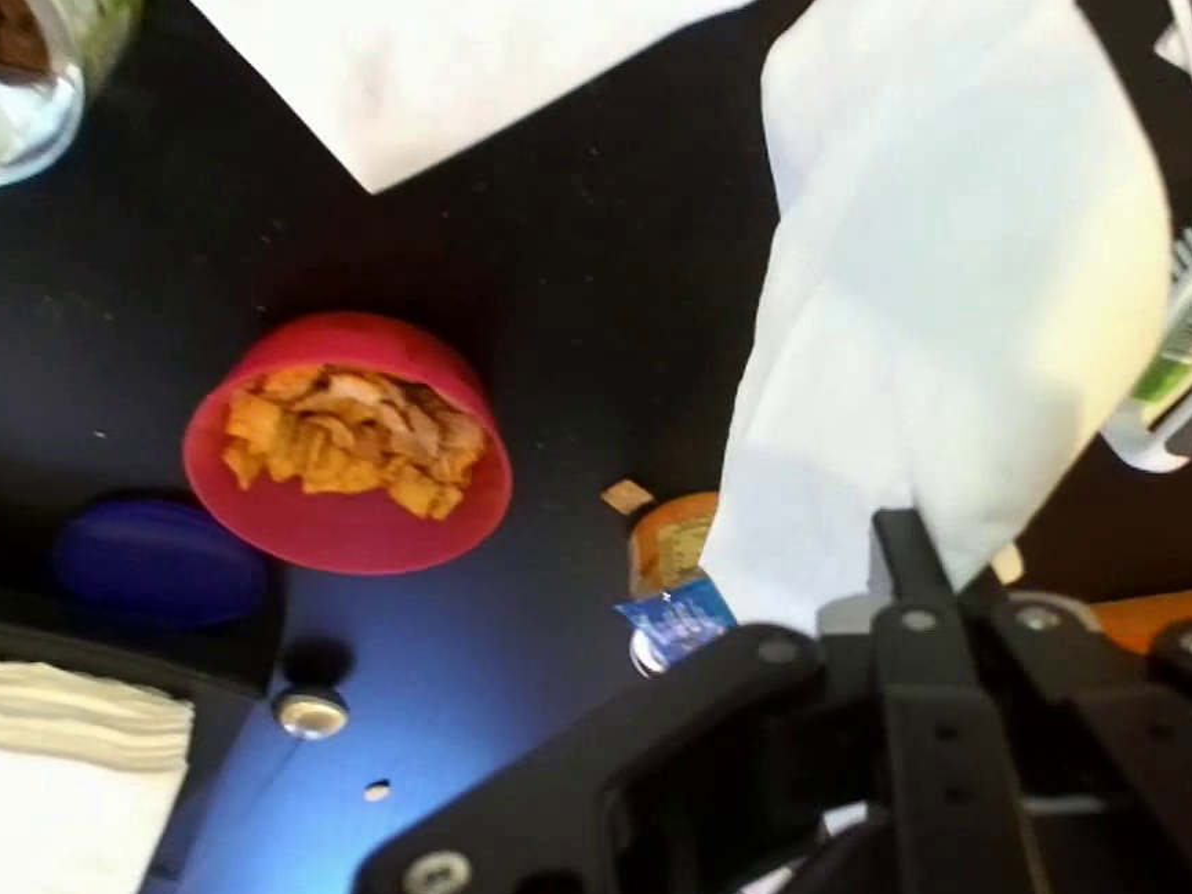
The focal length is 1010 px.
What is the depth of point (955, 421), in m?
0.157
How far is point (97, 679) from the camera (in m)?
0.477
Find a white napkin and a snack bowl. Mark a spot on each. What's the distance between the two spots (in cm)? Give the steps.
White napkin: at (960, 313), depth: about 15.8 cm
Snack bowl: at (346, 534), depth: about 44.1 cm
Gap in the image plane: about 21.4 cm
Depth gap = 44.1 - 15.8 = 28.3 cm
Straight-line distance = sqrt(gap in the image plane^2 + depth gap^2) = sqrt(21.4^2 + 28.3^2) = 35.5 cm
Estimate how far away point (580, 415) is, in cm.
45.4
